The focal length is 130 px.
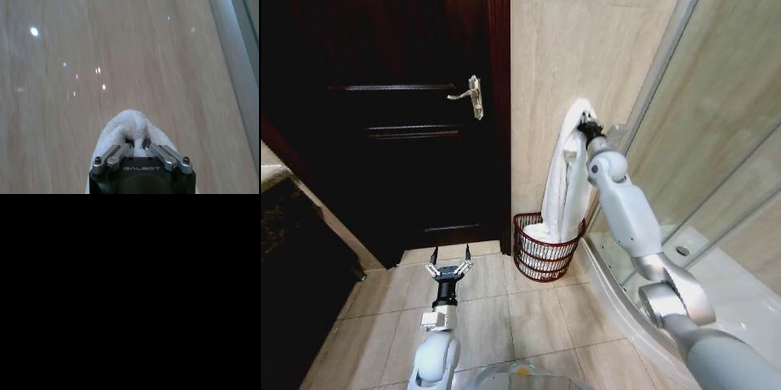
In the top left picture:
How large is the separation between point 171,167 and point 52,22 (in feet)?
0.985

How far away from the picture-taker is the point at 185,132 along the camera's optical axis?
10.04 inches

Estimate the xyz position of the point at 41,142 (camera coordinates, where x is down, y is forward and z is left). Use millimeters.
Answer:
(61, 239, 164)

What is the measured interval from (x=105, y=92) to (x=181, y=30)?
192mm

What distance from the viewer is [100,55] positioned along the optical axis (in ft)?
0.872

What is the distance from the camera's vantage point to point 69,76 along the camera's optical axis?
25.9 cm

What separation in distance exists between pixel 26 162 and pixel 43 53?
159 millimetres

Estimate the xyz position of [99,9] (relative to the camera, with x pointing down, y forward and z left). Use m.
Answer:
(-0.143, 0.280, 0.068)

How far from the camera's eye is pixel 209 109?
0.265m

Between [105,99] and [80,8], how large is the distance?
6.26 inches

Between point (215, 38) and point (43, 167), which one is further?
point (215, 38)

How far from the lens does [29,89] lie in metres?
0.251

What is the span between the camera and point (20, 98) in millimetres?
248

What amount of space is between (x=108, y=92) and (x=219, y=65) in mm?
238

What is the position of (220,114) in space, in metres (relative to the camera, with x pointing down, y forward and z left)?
(0.024, 0.263, -0.181)

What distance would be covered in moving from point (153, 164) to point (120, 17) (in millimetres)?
236

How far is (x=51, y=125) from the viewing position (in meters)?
0.244

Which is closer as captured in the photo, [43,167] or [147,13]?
[43,167]

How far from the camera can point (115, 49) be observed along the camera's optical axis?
269 millimetres

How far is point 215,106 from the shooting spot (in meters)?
0.266
